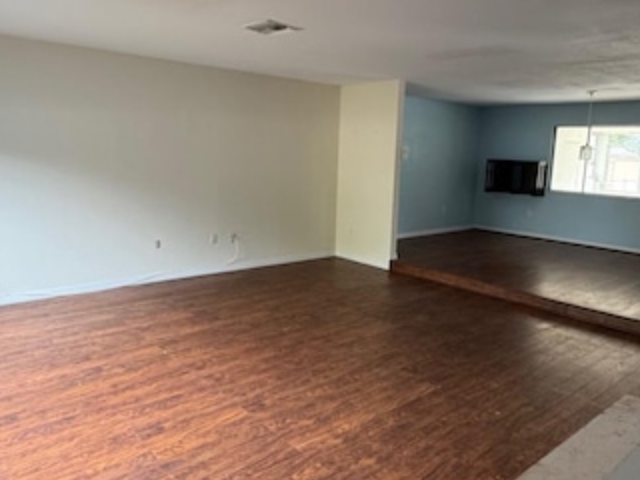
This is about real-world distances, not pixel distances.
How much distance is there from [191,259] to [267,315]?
1581 mm

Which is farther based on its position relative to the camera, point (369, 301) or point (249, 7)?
point (369, 301)

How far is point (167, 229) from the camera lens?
5.61m

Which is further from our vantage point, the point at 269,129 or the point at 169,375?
the point at 269,129

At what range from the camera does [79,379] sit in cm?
333

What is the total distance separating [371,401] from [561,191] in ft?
21.7

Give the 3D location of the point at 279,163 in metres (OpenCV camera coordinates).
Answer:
(-0.51, -0.97, 6.47)

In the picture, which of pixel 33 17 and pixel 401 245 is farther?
pixel 401 245

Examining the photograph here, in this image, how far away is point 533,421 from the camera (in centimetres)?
294

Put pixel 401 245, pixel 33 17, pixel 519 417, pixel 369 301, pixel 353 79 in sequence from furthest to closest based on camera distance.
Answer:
pixel 401 245
pixel 353 79
pixel 369 301
pixel 33 17
pixel 519 417

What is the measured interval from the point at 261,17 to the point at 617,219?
22.2ft

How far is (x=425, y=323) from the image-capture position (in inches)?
181

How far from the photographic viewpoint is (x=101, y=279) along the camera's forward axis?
5.25 meters

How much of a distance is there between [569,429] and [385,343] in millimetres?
1544

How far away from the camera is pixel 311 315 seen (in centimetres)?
476

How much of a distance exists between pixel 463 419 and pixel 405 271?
3.46 meters

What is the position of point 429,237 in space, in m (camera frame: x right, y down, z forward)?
(1.85, -0.05, 8.53)

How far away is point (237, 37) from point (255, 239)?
288cm

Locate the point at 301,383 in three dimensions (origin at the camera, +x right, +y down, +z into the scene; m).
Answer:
(-0.12, 0.94, 3.36)

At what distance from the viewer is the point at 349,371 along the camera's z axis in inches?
141

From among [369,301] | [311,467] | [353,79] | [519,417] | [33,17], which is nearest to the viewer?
[311,467]

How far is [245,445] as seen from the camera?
2660 millimetres

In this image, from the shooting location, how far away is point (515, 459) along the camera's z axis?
2.57 metres
